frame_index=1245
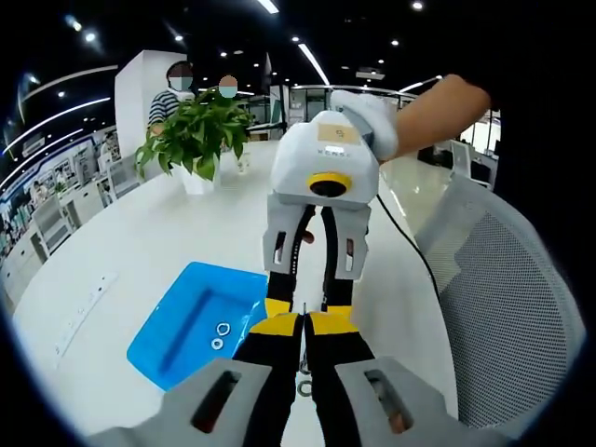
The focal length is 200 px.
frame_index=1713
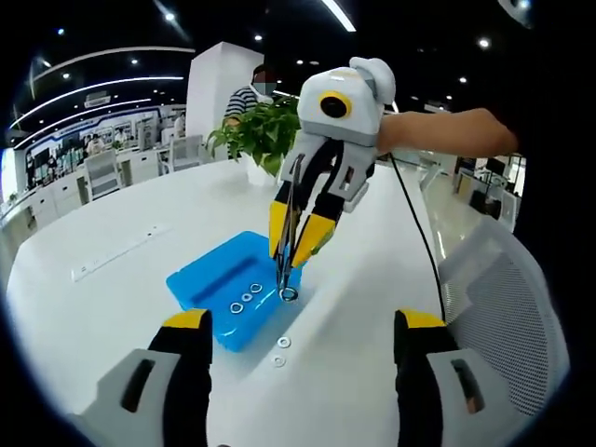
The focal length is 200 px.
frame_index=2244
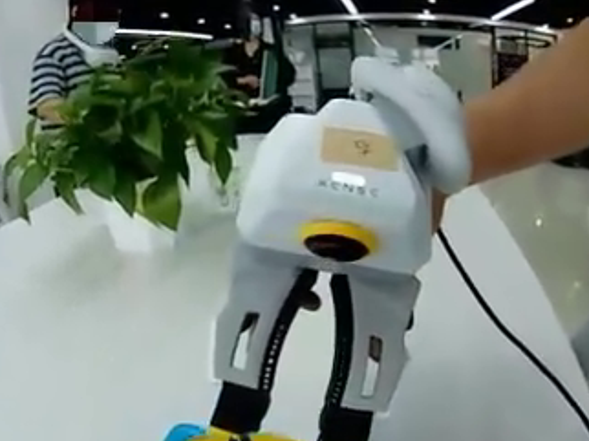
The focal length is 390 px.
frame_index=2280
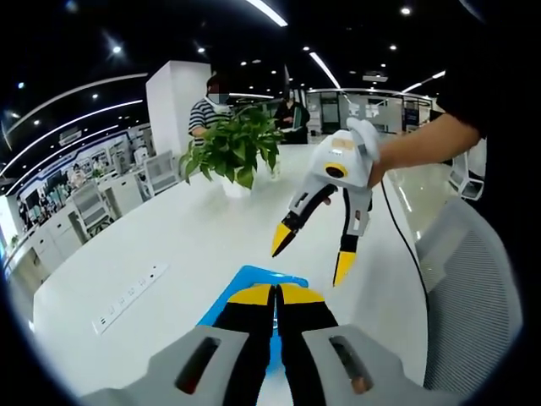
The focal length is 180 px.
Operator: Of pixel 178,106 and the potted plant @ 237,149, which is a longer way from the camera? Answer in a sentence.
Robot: The more distant is pixel 178,106.
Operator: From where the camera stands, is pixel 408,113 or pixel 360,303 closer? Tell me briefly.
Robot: Closer: pixel 360,303
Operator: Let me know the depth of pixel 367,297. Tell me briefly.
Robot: Around 25.9 cm.
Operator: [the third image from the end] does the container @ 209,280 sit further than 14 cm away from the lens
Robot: Yes
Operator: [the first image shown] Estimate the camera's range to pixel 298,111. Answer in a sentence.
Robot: It's roughly 541.7 cm from the lens.
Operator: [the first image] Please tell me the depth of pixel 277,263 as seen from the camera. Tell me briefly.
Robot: 15.7 cm from the camera.
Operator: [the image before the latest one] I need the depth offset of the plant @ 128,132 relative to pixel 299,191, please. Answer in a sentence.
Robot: The plant @ 128,132 is farther by 33.4 cm.
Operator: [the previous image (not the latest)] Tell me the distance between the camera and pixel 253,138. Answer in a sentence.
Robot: It's roughly 166.4 cm from the lens.
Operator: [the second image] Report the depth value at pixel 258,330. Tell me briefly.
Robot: 21.3 cm.
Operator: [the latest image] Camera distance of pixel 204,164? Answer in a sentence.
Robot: It's roughly 59.4 cm from the lens.
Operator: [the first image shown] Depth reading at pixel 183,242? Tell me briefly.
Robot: Around 36.4 cm.
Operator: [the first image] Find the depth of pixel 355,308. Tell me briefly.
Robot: Looks like 23.6 cm.
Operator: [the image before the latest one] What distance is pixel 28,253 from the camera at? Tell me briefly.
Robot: 64.8 cm or so.
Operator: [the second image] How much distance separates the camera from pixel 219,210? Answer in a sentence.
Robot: Its depth is about 51.2 cm.
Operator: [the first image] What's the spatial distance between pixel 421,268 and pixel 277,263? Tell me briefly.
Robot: 26.3 cm
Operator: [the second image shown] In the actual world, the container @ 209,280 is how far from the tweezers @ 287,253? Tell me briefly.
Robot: 17.0 cm or so.
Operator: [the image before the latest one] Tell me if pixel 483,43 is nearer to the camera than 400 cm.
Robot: No
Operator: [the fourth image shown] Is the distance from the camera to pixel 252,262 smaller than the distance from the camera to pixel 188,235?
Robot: Yes
